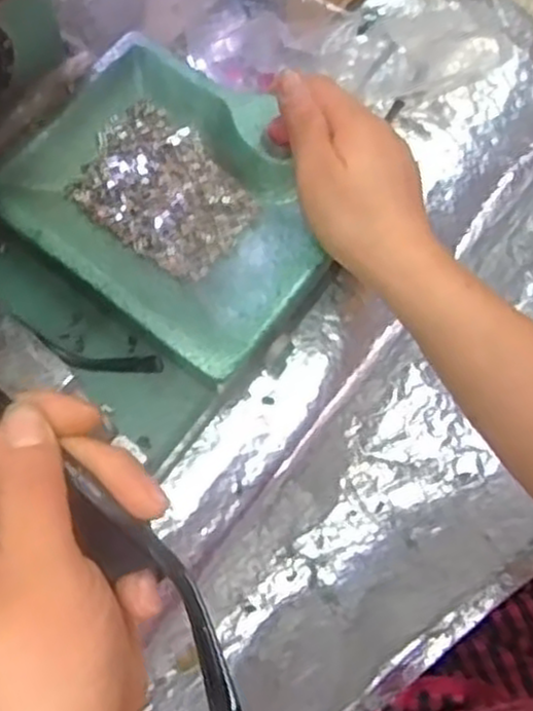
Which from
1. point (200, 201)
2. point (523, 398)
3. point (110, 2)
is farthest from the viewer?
point (110, 2)

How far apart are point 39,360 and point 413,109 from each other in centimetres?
37.4

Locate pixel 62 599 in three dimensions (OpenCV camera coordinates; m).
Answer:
(-0.059, 0.069, 0.222)

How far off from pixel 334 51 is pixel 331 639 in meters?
0.407

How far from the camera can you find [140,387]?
0.427 metres

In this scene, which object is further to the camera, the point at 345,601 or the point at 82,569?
the point at 345,601

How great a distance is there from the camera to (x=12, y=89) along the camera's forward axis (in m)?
0.417

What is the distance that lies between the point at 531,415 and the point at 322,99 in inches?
7.86

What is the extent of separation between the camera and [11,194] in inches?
16.69

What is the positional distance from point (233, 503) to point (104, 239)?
0.173 meters

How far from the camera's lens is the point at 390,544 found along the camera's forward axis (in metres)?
0.555

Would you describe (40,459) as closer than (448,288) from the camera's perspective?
Yes

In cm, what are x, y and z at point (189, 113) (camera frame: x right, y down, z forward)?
(-4.7, -14.8, 45.2)

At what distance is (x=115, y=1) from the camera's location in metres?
0.514

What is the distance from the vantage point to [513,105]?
556 mm

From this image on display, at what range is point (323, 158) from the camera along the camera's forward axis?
1.314 ft

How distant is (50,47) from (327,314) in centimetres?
23.5

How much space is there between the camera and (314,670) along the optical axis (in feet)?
1.630

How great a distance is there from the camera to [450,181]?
20.84 inches

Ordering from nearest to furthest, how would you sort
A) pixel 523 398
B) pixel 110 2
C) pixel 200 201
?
1. pixel 523 398
2. pixel 200 201
3. pixel 110 2

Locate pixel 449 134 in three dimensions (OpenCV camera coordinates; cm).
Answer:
(13.1, -15.9, 54.1)

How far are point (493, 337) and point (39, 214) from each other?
0.256 m
